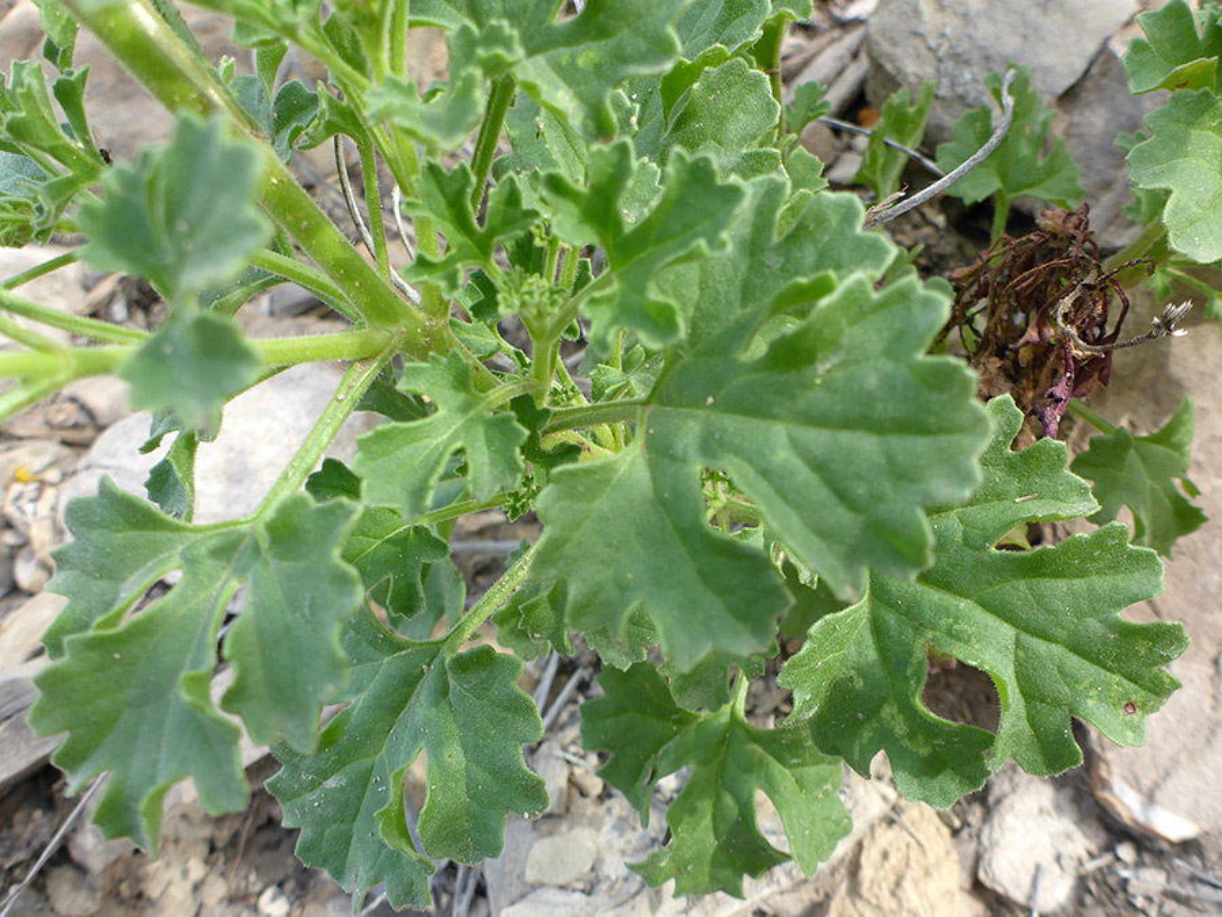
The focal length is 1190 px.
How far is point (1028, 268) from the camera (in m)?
0.198
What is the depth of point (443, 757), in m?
0.153
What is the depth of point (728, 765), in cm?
17.1
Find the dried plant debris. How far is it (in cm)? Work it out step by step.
Pixel: (1040, 315)
Opposite edges: (1040, 429), (1051, 209)
Span in pixels = sqrt((1051 - 1040)^2 + (429 - 209)^2) = 220 px
Real span ≈ 3.6 cm
Distance from the camera = focal length * real span / span in pixels = 1190 * 3.6 / 220 = 19.5 cm
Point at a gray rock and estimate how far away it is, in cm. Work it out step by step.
Pixel: (231, 451)
Opposite edges: (60, 497), (367, 416)
Span in pixels = sqrt((367 - 60)^2 + (497 - 416)^2) = 318 px
Real span ≈ 6.5 cm
Distance from the camera = focal length * real span / span in pixels = 1190 * 6.5 / 318 = 24.3 cm
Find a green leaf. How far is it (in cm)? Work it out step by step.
Pixel: (991, 633)
Opposite edges: (820, 747), (1142, 548)
Span in pixels = sqrt((1142 - 820)^2 + (747 - 548)^2) = 379 px
Real span ≈ 4.8 cm
Distance from the camera = focal length * real span / span in pixels = 1190 * 4.8 / 379 = 15.1 cm
